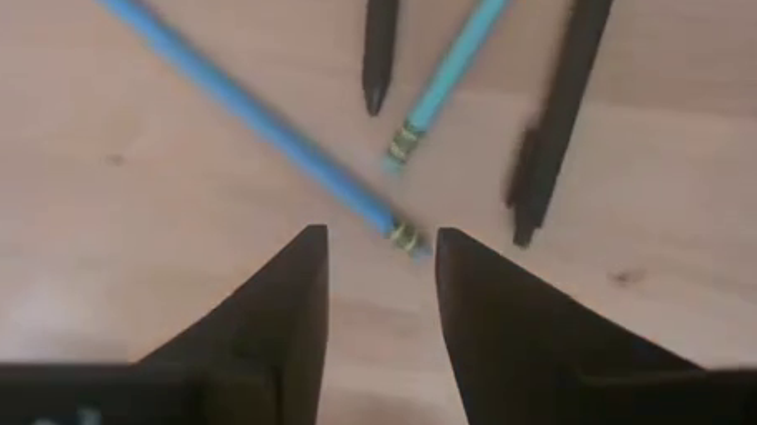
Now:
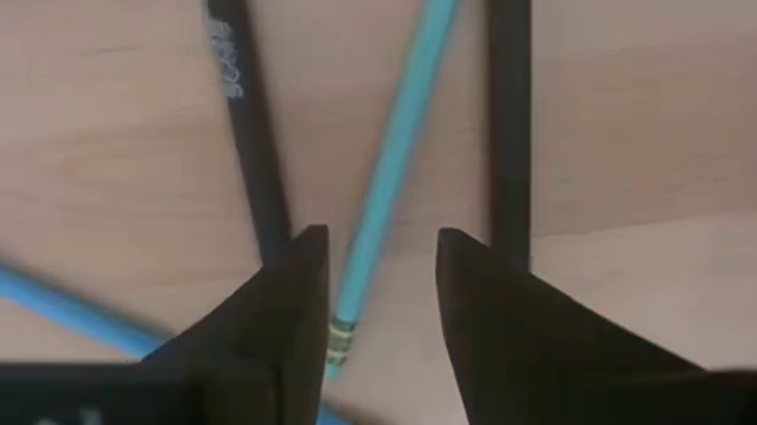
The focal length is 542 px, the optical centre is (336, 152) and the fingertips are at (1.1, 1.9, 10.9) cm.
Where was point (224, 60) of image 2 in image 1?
out of view
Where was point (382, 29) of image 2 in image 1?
out of view
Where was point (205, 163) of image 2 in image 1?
out of view
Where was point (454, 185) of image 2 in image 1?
[535, 36]
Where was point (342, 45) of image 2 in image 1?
out of view
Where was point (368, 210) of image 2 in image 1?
[457, 46]
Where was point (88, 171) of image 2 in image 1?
out of view
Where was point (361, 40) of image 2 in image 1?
out of view
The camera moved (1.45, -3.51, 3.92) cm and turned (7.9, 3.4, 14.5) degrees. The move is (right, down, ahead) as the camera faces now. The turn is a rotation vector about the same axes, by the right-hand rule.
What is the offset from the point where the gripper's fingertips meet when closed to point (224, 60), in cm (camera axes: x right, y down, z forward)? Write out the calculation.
Same point in image 1: out of view, so can't triangulate
Estimated depth ≈ 13.1 cm
Right of the camera = (x − centre x) × depth / focal length = (224 − 336) × 13.1 / 542 = -2.7 cm
Down from the camera = (y − centre y) × depth / focal length = (60 − 152) × 13.1 / 542 = -2.2 cm
Offset = (right, down, depth) − fingertips = (-2.7, -2.2, 13.1) − (1.1, 1.9, 10.9) = (-3.8, -4.1, 2.2) cm
Between the fingers? no
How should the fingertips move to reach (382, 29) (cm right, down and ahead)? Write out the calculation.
Same point in image 1: out of view, so can't triangulate
Estimated depth ≈ 13.4 cm
Right of the camera = (x − centre x) × depth / focal length = (382 − 336) × 13.4 / 542 = 1.1 cm
Down from the camera = (y − centre y) × depth / focal length = (29 − 152) × 13.4 / 542 = -3.0 cm
Offset = (right, down, depth) − fingertips = (1.1, -3.0, 13.4) − (1.1, 1.9, 10.9) = (0.0, -4.9, 2.5) cm
Between the fingers? no
